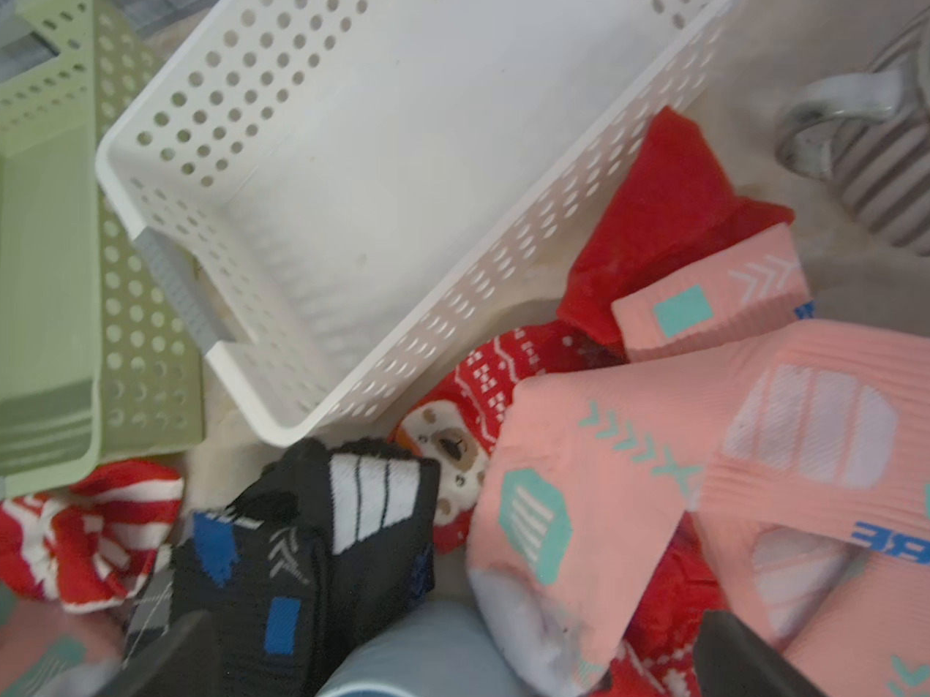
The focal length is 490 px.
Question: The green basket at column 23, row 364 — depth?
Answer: 0.378 m

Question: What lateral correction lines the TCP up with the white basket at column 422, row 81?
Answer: Left by 0.027 m

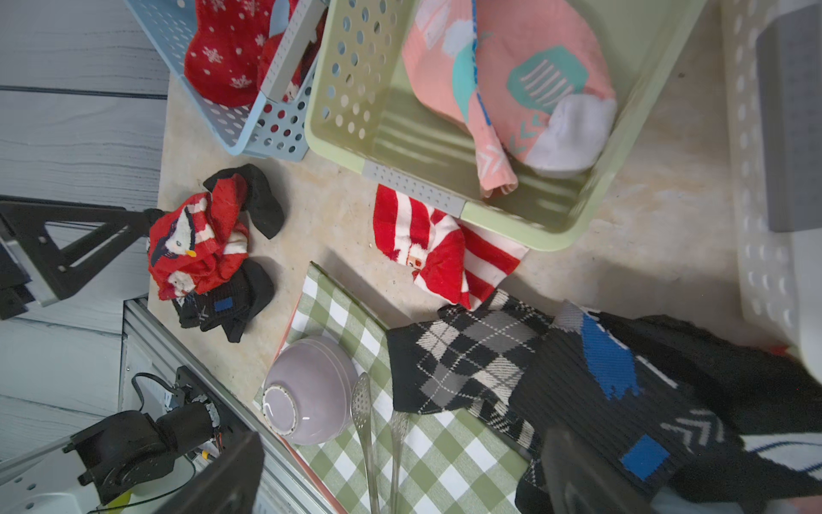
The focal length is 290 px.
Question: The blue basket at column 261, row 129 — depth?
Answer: 0.257 m

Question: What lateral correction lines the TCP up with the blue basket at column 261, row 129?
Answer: Left by 0.132 m

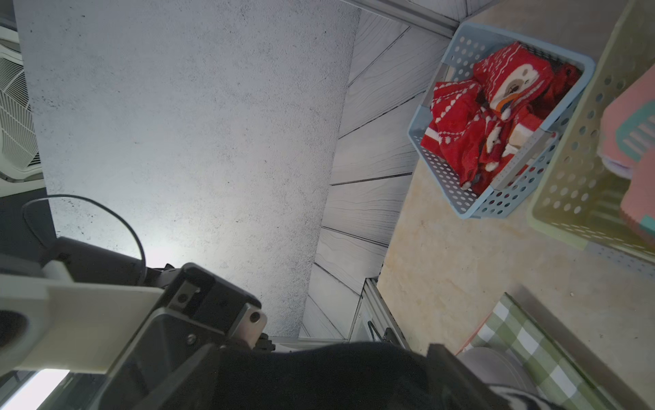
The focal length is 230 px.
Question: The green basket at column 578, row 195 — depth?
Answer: 0.259 m

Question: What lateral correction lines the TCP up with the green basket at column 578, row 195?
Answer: Right by 0.287 m

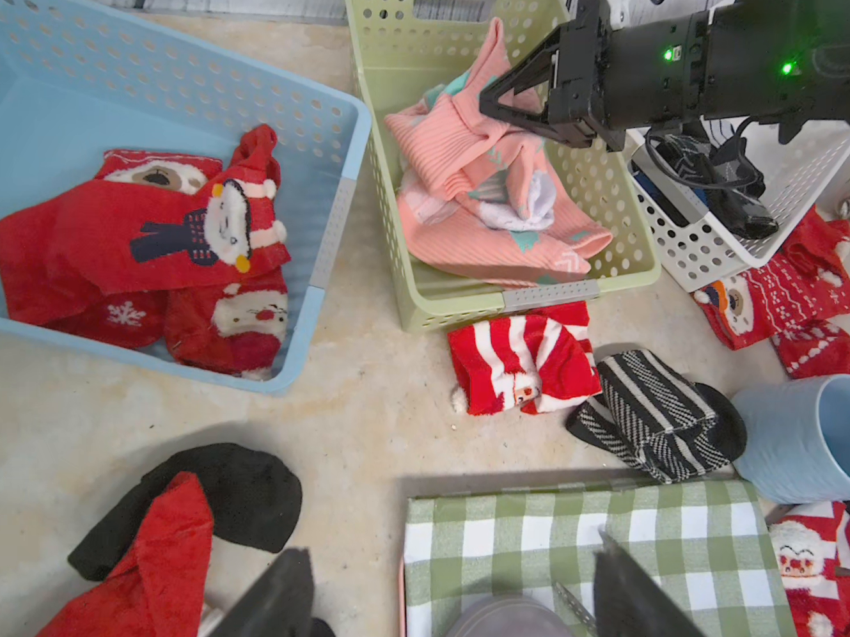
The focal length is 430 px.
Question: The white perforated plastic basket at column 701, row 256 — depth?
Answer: 0.401 m

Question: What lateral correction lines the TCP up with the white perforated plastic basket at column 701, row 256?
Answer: Right by 0.243 m

